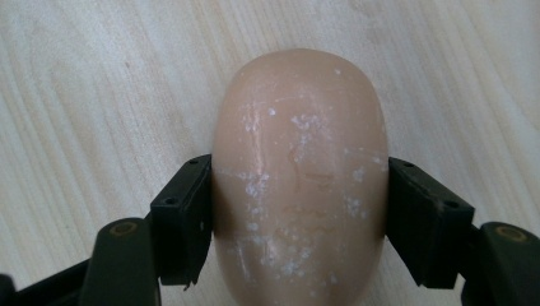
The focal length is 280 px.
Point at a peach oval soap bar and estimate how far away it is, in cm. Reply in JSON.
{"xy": [301, 152], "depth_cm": 7.1}
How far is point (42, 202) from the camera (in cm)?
10.6
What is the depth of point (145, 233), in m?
0.06
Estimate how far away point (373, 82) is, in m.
0.11
